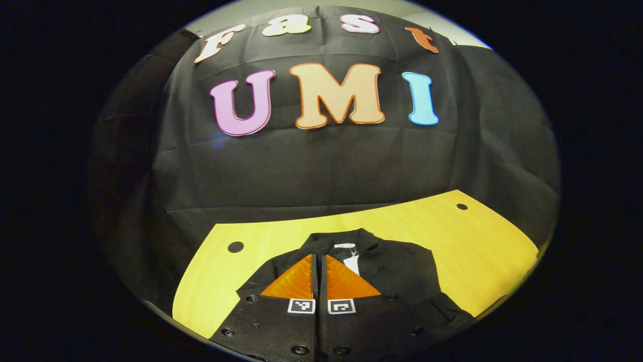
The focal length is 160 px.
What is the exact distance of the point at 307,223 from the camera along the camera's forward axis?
48.5 centimetres

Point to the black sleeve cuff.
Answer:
[317, 245]

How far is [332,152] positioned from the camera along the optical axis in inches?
22.46

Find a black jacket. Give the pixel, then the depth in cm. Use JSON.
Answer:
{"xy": [402, 271], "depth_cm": 24.6}

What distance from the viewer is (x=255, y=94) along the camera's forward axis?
0.472 meters

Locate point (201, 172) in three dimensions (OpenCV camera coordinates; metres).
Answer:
(-0.547, -0.056, 0.572)

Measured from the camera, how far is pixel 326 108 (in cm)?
50.2

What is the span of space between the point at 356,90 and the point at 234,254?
0.706 meters

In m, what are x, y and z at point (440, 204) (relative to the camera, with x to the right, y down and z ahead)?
(0.450, 0.094, 0.475)

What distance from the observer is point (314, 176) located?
0.608 metres

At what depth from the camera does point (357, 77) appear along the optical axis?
0.443 m

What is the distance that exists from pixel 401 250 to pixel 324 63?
0.709 m

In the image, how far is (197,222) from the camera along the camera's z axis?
0.617 meters

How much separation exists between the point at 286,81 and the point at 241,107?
0.678 feet

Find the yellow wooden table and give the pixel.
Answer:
(482, 241)

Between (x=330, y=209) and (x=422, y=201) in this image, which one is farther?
(x=330, y=209)

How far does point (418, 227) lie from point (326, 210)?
0.382 meters

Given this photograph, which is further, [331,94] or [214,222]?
[214,222]

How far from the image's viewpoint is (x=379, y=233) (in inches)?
15.94

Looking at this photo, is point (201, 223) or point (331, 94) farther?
point (201, 223)
